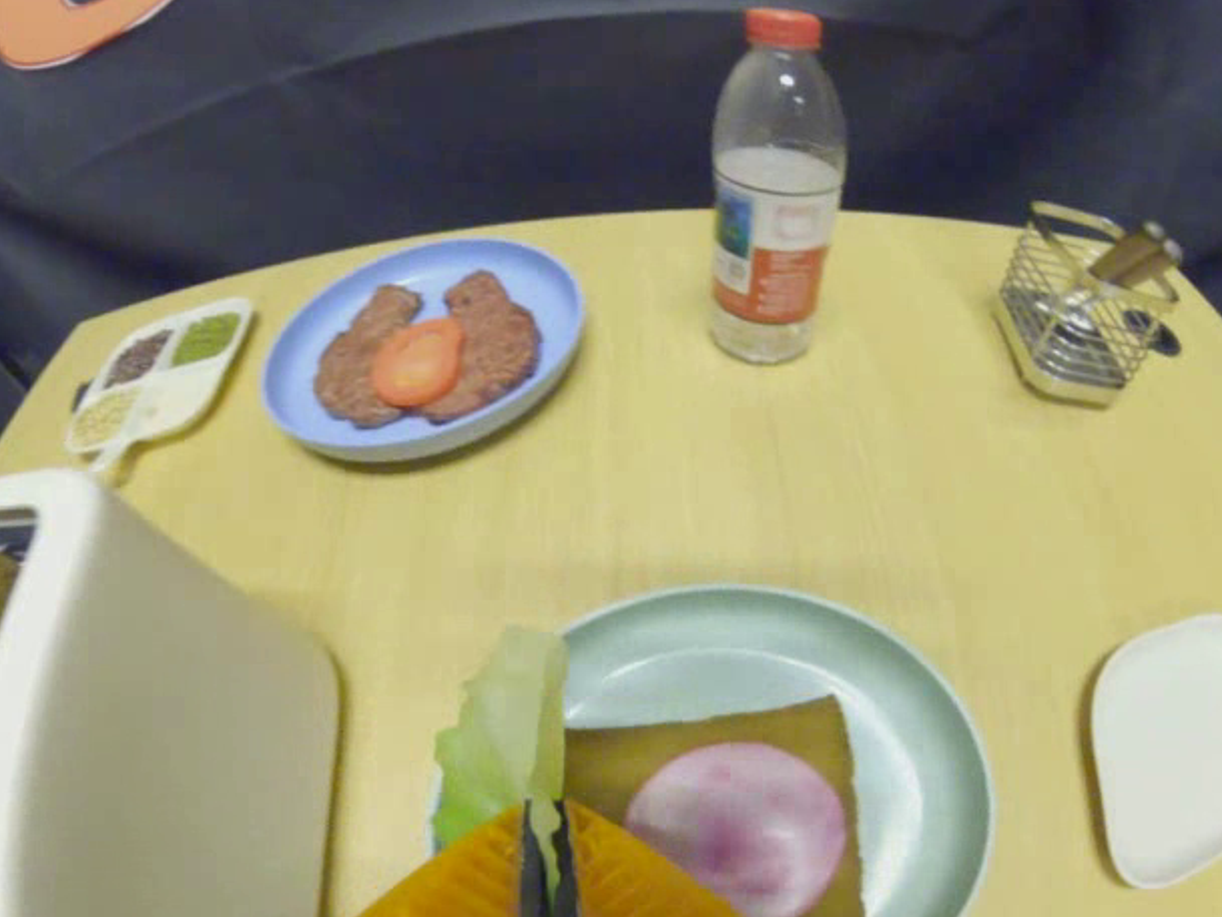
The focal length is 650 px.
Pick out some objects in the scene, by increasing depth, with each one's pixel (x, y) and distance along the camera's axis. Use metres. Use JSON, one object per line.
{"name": "clear plastic bottle", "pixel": [779, 145], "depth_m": 0.221}
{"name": "orange tomato slice", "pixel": [418, 364], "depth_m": 0.352}
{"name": "brown meat patty", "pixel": [500, 346], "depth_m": 0.362}
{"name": "brown meat patty", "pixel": [342, 384], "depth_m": 0.366}
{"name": "blue plate", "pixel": [532, 275], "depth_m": 0.396}

